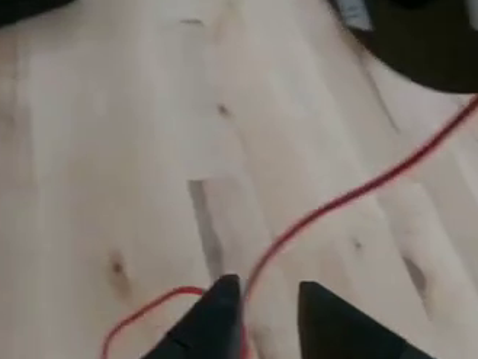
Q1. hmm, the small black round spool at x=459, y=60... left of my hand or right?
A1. Right, judging by the image.

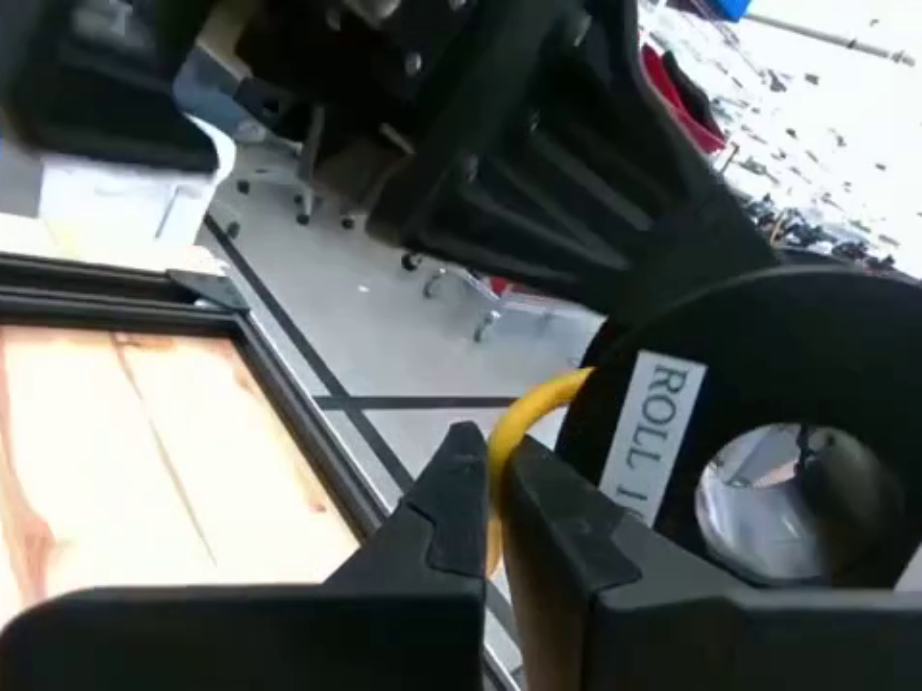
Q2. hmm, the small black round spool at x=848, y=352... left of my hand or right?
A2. Right, judging by the image.

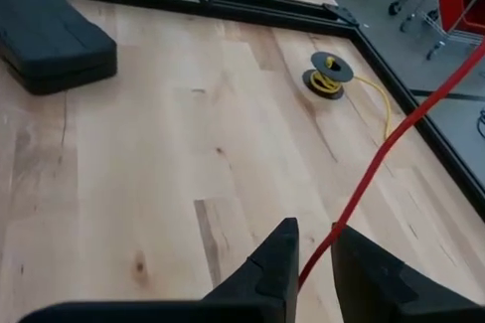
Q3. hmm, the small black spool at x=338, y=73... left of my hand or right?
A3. Right, judging by the image.

